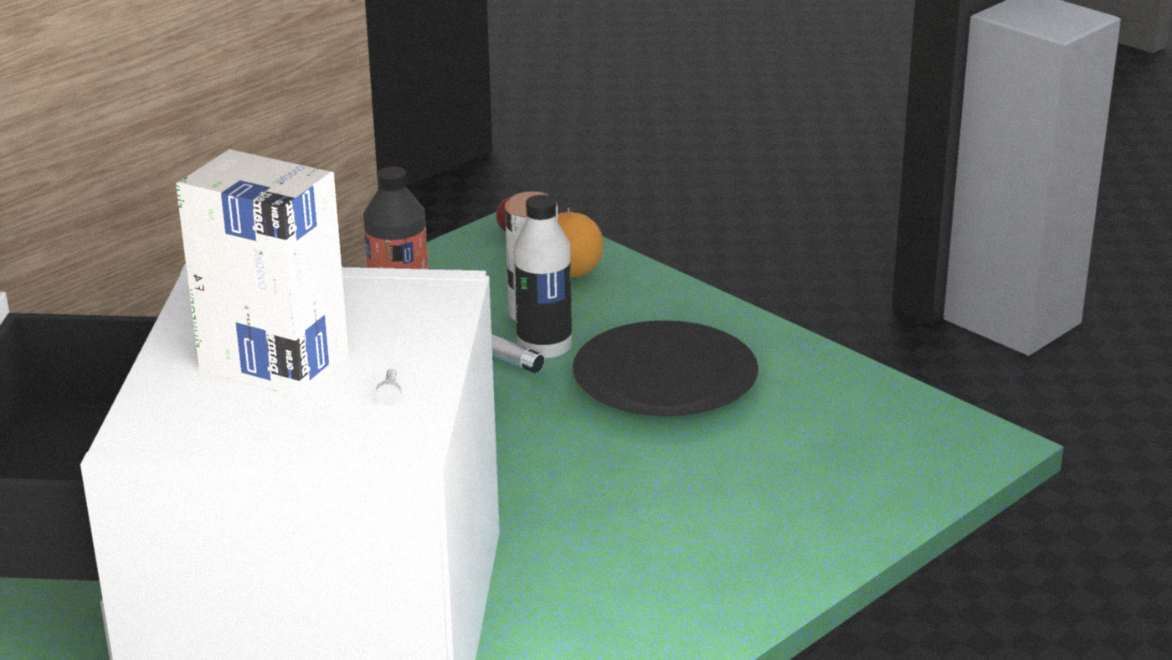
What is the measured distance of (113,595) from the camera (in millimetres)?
1461

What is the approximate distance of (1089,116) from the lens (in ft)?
10.95

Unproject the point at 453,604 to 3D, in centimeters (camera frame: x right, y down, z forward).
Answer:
(-9.7, 20.1, 147.1)

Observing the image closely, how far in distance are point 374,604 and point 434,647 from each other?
56 mm

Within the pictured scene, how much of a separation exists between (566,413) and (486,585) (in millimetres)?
294

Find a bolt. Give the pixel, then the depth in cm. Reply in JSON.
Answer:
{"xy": [388, 389], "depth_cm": 145.9}

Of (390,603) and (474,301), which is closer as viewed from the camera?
(390,603)

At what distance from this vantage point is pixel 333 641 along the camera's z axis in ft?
4.82

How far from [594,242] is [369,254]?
0.794ft

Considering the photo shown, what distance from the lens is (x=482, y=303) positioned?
5.248 feet

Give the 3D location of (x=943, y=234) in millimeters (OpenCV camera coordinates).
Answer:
(624, -166, 3501)

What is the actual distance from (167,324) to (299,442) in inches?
8.34

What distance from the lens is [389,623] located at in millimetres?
1455

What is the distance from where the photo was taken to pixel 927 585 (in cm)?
293.2

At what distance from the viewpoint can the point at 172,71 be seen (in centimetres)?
227.8

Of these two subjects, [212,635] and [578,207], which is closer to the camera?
[212,635]

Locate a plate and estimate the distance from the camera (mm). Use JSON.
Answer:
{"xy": [665, 368], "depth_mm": 1998}

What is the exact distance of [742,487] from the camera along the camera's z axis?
5.983 ft

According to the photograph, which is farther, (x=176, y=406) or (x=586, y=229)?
(x=586, y=229)
